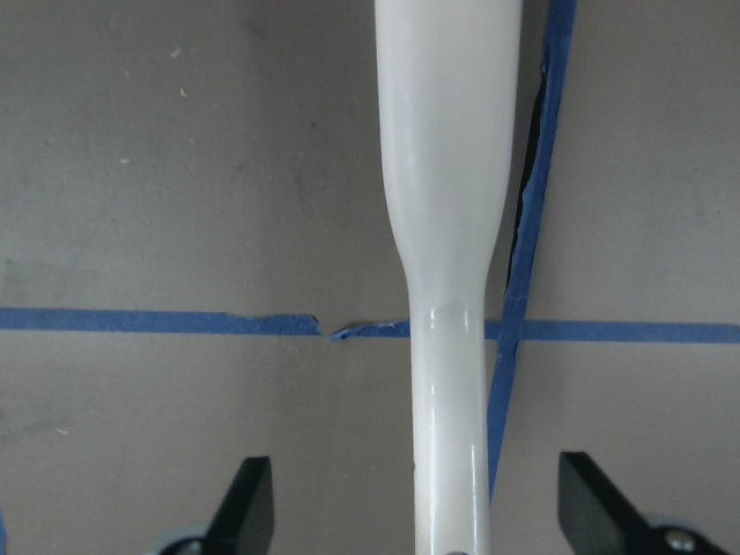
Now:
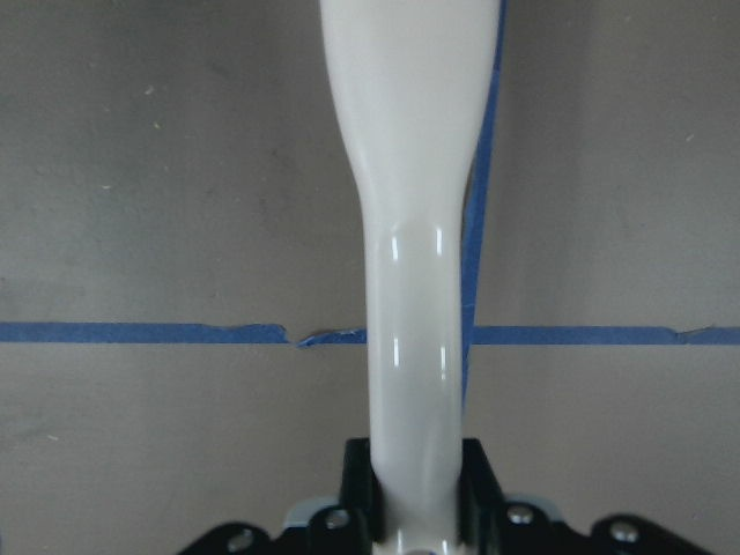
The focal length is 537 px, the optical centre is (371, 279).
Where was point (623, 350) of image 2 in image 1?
[686, 349]
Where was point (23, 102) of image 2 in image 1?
[30, 61]
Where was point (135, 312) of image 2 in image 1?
[155, 299]
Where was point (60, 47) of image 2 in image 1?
out of view
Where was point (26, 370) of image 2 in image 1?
[35, 360]
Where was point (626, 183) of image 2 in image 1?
[704, 164]
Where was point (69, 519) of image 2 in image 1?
[82, 516]
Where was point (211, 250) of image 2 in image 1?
[238, 232]
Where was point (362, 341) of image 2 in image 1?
[401, 337]
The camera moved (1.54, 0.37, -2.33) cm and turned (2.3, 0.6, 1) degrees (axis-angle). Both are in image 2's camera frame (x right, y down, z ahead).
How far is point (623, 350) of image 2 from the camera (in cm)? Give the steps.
In image 1: (686, 349)
Lens distortion: small
Without the rotation = (686, 349) rotated by (-2.3, -0.6, -1) degrees = (682, 365)
Disparity in x = 682 - 623 = 59 px
Pixels from centre = 682 - 371 = 311 px
Depth = (focal length × move right - pixels from centre × move ahead) / disparity = (537 × 1.54 - 311 × (-2.33)) / 59 = (826.98 - (-724.63)) / 59 = 1551.61 / 59 = 26.3 cm
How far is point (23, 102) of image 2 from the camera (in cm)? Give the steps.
In image 1: (30, 61)
Lens distortion: small
Without the rotation = (30, 61) rotated by (-2.3, -0.6, -1) degrees = (24, 90)
Disparity in y = 90 - 102 = -12 px
Pixels from centre = 90 - 279 = -189 px
Depth = (focal length × move down - pixels from centre × move ahead) / disparity = (537 × 0.37 - (-189) × (-2.33)) / (-12) = (198.69 - 440.37) / (-12) = -241.68 / (-12) = 20.1 cm
